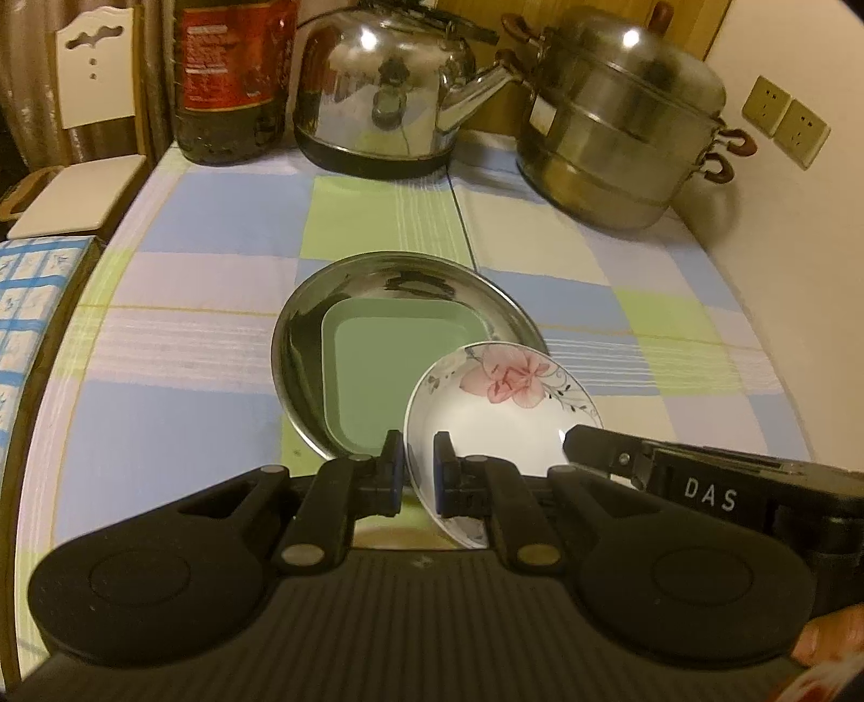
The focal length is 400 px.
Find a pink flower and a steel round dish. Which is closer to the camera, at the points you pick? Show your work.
Pink flower: at (508, 371), depth ≈ 19.5 cm
Steel round dish: at (382, 274), depth ≈ 33.6 cm
Comparison: 19.5 < 33.6
Closer: pink flower
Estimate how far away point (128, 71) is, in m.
0.747
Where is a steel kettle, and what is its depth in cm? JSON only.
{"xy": [391, 79], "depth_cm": 38.5}
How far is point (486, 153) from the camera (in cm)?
57.3
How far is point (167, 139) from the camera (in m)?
1.123
